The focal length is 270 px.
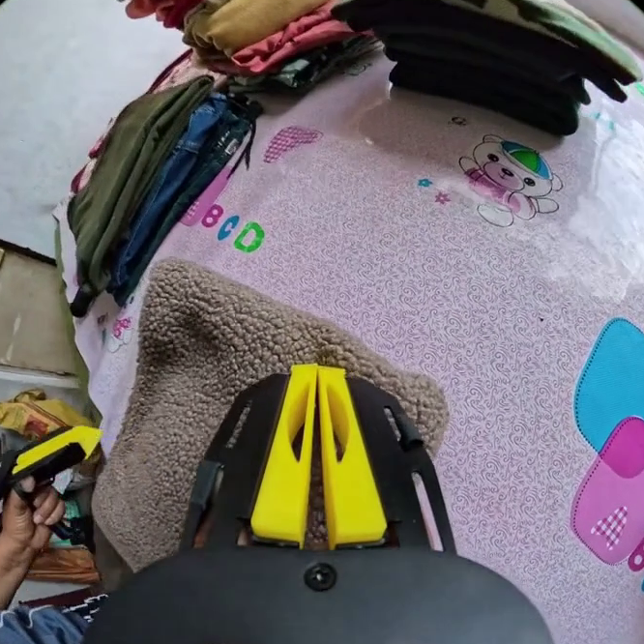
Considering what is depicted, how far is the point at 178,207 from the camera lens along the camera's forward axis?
1.278 ft

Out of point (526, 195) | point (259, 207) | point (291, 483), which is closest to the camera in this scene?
point (291, 483)

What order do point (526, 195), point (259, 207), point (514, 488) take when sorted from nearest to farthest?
point (514, 488), point (526, 195), point (259, 207)

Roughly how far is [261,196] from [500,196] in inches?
10.99

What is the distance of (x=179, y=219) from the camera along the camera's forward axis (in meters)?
0.406

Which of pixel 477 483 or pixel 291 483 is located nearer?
pixel 291 483

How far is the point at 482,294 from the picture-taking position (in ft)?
0.703

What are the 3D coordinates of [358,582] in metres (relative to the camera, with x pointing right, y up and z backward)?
(0.007, -0.049, -0.036)

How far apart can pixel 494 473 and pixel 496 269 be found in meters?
0.173

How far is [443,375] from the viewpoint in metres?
0.208

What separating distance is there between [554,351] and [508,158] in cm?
21.7

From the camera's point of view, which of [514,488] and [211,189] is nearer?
[514,488]

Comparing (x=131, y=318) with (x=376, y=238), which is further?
(x=131, y=318)

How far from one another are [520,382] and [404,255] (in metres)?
0.150

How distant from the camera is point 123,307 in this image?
0.400 m

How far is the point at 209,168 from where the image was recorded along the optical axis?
39.4 cm

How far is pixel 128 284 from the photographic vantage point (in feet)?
1.272

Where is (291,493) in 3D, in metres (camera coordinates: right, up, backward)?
(-0.008, -0.043, -0.060)

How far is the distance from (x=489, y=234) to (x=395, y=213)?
9.4cm

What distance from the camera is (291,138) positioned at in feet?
1.180

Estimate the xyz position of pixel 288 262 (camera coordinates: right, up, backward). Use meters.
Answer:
(-0.036, 0.064, -0.291)

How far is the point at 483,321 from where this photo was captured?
0.208 m

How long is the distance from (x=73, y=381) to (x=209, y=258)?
2.121 metres
